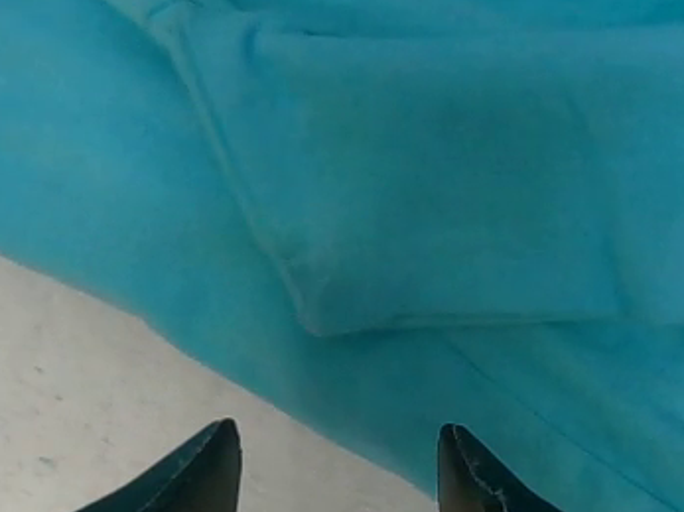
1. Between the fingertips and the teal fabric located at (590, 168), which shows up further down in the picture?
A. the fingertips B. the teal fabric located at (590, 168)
A.
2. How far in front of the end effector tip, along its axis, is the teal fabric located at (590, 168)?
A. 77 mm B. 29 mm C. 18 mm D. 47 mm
D.
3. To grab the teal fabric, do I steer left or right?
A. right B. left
A.
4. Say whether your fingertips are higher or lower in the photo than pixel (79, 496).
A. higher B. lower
A.
